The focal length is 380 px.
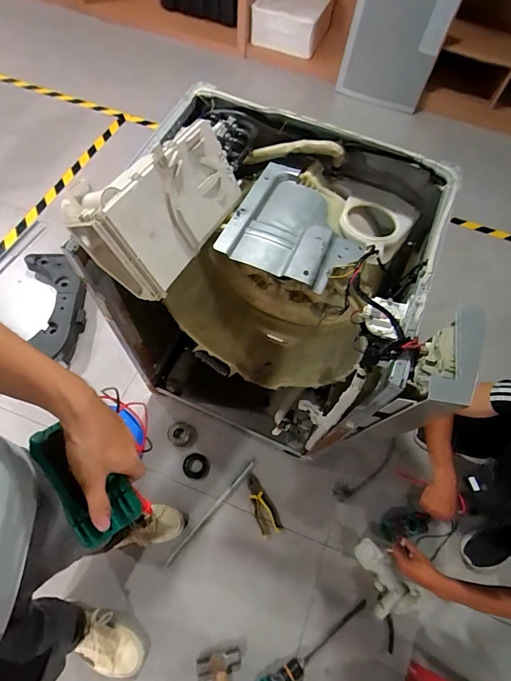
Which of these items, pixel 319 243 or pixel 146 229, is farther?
pixel 319 243

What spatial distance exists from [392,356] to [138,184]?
1.533ft

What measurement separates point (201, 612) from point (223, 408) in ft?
1.901

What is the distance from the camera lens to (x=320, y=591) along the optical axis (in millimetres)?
1081

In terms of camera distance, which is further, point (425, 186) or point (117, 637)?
point (117, 637)

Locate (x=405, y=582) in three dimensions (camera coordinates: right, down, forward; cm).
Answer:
(41.0, 66.0, 103.7)

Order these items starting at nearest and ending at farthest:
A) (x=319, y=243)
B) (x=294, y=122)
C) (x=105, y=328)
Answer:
(x=319, y=243) → (x=294, y=122) → (x=105, y=328)

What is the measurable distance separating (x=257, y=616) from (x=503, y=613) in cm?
59.6

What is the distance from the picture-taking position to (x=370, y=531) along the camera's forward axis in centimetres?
115.3

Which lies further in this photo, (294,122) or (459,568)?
(459,568)

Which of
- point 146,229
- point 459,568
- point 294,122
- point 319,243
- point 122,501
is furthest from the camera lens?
point 459,568

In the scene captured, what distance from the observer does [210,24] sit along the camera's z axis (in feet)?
7.039

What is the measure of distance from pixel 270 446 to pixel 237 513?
0.224 m

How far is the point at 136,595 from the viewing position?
1032 mm

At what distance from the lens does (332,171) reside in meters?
0.842

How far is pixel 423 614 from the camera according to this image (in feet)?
3.556

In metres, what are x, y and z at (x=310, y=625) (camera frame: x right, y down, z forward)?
(0.150, 0.778, 1.036)

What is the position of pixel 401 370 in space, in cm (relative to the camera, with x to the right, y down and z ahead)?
(21.4, 4.4, 55.4)

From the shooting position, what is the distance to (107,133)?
6.109 feet

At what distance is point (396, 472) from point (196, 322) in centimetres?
80.4

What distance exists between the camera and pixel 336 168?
824 mm

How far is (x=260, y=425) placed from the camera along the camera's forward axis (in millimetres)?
1297

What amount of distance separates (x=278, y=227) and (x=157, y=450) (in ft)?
2.732
